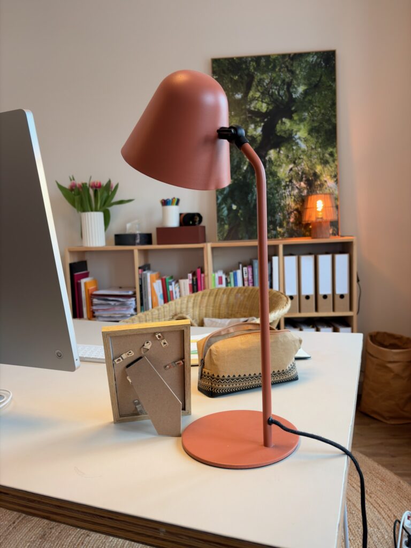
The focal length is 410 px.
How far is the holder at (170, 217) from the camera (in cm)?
241.0
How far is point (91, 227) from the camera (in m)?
2.368
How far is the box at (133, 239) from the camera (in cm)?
242.7
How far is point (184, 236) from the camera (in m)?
2.381
